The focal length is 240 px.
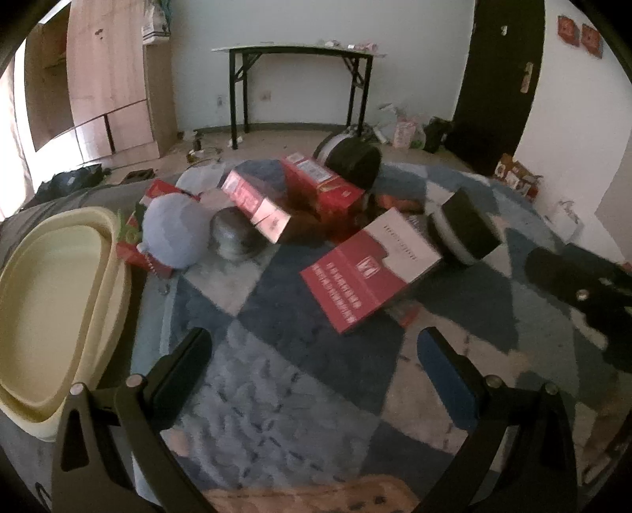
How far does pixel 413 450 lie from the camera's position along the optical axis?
12.5cm

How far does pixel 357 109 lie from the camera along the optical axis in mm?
1871

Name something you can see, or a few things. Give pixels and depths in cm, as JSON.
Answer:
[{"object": "grey-blue soft ball", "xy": [173, 233], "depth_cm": 16.6}, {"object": "small grey dome", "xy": [234, 236], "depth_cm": 18.9}]

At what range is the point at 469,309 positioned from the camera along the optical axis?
19.7cm

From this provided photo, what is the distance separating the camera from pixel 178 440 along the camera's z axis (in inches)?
4.74

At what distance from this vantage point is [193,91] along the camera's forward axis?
4.962ft

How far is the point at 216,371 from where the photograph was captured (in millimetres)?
160

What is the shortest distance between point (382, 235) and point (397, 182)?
0.183 metres

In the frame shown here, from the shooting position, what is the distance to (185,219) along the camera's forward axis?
173 millimetres

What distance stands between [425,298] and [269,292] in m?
0.136

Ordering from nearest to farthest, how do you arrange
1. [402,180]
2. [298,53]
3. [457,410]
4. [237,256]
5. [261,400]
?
[457,410]
[261,400]
[237,256]
[402,180]
[298,53]

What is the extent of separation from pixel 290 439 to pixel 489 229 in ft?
0.768

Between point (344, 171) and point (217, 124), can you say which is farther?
point (217, 124)

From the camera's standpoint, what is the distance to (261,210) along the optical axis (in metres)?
0.187

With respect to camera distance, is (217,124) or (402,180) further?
(217,124)

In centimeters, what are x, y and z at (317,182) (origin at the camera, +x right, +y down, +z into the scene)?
(0.4, -6.6, 19.4)

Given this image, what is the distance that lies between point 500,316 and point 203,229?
0.941ft

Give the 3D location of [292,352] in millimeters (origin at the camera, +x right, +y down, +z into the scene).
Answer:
(-15, 64, 171)
